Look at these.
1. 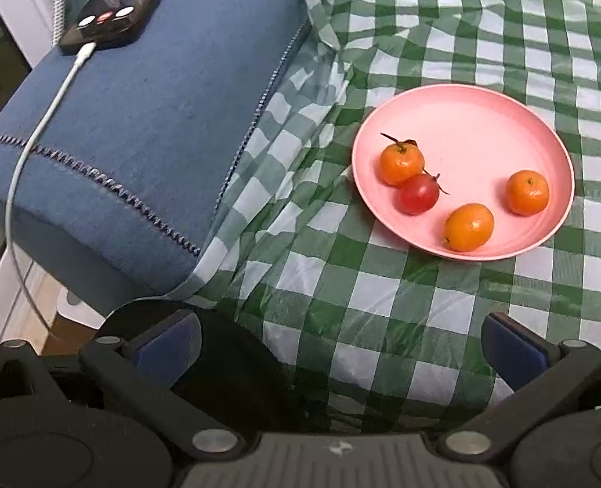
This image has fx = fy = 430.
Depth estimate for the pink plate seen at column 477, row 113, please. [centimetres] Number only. 38.5
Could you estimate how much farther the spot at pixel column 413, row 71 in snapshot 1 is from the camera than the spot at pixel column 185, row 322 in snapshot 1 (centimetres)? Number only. 31.4
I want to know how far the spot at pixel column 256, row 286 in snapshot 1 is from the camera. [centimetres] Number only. 32.7
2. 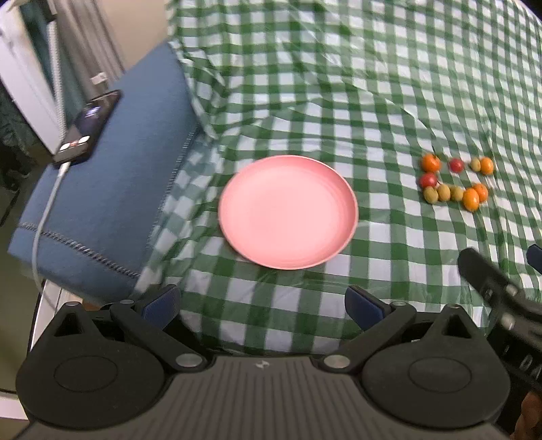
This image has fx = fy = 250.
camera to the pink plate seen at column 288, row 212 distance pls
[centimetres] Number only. 37.2
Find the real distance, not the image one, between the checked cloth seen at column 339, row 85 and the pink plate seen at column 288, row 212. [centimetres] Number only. 35.2
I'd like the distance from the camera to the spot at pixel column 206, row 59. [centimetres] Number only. 45.9
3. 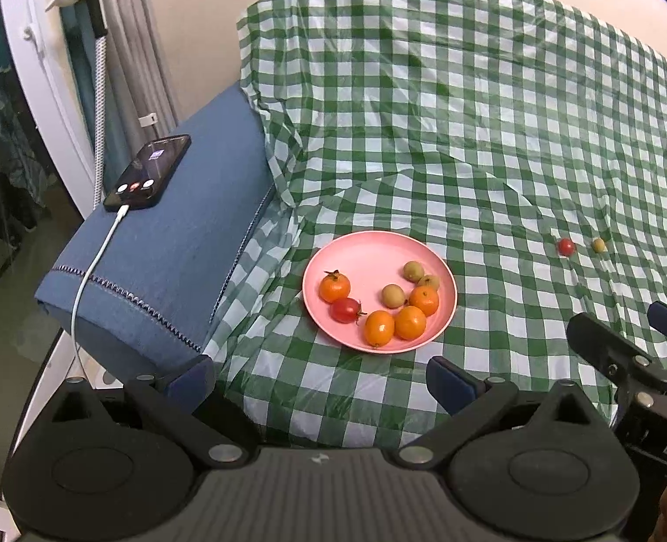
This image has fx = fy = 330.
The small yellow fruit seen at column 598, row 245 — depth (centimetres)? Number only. 46.4
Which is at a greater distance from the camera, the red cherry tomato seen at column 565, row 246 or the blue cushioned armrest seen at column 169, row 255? red cherry tomato
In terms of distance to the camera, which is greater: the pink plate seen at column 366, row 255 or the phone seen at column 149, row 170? pink plate
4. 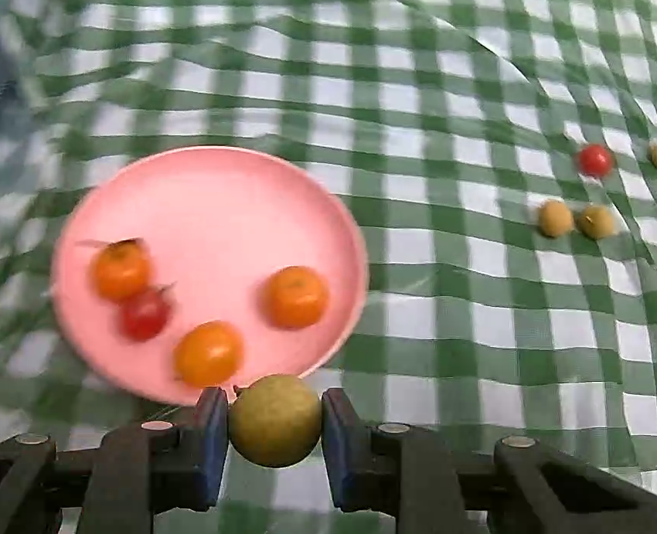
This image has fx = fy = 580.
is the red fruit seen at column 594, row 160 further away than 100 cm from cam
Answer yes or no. No
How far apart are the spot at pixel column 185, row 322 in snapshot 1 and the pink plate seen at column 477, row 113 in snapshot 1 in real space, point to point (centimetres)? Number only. 36.3
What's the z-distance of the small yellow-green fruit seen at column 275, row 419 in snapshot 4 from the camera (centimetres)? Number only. 12.8
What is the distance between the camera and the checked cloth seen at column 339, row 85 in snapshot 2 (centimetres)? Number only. 49.3
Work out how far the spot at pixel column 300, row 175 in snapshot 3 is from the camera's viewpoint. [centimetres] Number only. 60.4
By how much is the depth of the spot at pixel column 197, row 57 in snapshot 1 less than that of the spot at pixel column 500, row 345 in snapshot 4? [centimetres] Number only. 6.6
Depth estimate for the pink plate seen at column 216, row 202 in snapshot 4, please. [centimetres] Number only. 40.0
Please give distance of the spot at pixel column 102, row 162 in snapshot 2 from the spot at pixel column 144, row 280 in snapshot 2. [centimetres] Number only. 16.0
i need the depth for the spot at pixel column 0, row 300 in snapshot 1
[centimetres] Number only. 86.0
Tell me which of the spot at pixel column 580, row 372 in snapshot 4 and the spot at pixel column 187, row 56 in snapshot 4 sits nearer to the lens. spot at pixel column 580, row 372 in snapshot 4
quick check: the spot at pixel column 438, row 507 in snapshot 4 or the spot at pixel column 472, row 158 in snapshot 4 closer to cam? spot at pixel column 438, row 507 in snapshot 4
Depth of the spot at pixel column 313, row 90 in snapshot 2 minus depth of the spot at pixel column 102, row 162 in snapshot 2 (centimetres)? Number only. 25.5
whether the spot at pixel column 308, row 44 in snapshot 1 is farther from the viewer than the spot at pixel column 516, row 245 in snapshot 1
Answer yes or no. Yes
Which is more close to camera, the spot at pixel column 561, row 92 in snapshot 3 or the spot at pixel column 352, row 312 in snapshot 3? spot at pixel column 352, row 312 in snapshot 3
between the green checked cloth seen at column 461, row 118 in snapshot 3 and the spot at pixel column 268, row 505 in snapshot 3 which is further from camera green checked cloth seen at column 461, row 118 in snapshot 3
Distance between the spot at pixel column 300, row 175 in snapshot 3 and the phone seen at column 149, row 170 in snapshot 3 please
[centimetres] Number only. 31.3
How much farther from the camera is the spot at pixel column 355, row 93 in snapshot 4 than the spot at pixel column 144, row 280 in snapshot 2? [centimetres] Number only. 21.6
